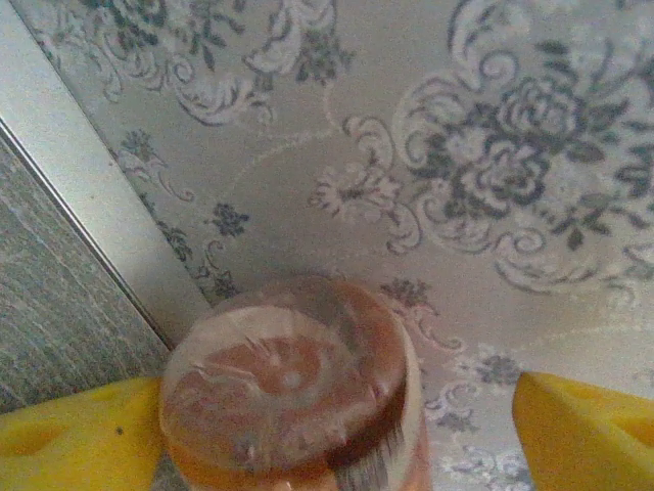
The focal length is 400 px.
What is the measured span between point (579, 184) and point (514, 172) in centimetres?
1.1

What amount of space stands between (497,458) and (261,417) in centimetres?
9.7

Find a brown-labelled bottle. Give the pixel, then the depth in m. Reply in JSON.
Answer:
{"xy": [296, 389], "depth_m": 0.075}

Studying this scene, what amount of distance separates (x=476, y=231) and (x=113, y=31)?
0.308 feet

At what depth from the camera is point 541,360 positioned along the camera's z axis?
0.324 feet

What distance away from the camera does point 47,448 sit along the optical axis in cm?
6.1

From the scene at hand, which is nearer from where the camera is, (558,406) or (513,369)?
(558,406)

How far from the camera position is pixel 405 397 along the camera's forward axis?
7.6 cm

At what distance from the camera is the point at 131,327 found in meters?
0.103

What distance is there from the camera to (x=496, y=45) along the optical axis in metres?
0.064

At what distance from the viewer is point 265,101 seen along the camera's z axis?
8.7cm

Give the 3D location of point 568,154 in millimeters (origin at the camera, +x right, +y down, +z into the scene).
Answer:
(41, -16, 69)

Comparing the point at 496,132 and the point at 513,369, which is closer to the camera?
the point at 496,132

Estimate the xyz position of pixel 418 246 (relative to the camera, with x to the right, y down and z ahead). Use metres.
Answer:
(0.020, 0.000, 0.093)

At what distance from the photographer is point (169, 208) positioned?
12.0cm

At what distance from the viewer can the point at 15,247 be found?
0.084 metres
